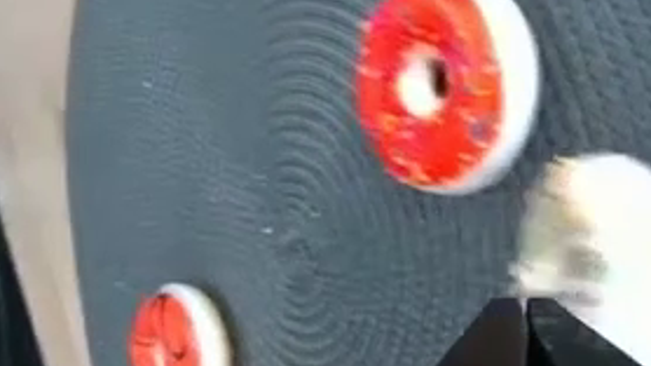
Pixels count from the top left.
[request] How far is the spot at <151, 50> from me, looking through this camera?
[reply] About 12.1 in.
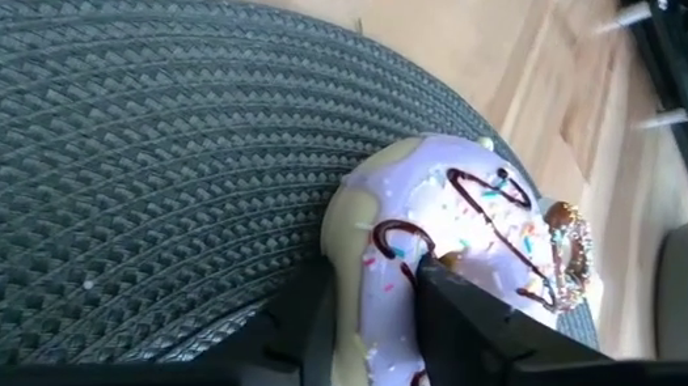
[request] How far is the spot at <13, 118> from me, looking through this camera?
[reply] About 2.9 in.
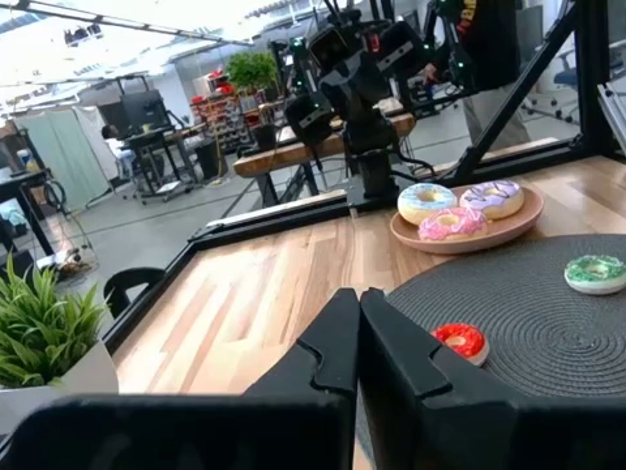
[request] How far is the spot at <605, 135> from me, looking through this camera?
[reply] About 26.2 in.
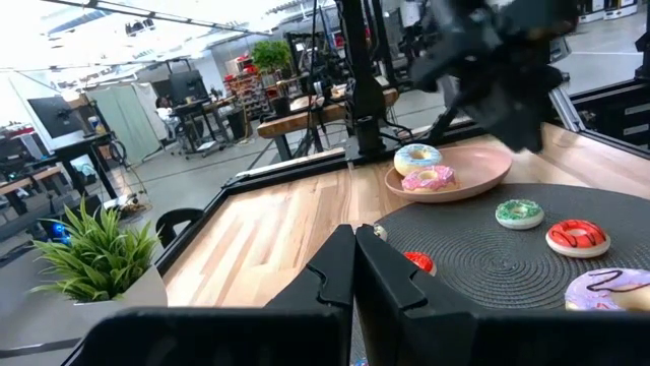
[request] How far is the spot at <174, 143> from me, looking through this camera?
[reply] About 177.8 in.
